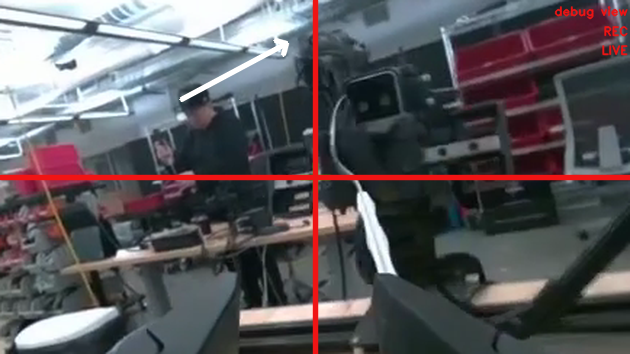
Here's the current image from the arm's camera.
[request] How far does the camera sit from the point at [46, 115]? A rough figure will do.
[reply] about 5.0 m
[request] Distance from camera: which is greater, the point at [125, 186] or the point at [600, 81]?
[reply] the point at [125, 186]
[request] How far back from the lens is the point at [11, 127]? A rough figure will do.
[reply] about 4.9 m
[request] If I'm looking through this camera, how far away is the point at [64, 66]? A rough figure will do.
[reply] about 4.7 m
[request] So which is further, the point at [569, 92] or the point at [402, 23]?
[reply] the point at [402, 23]
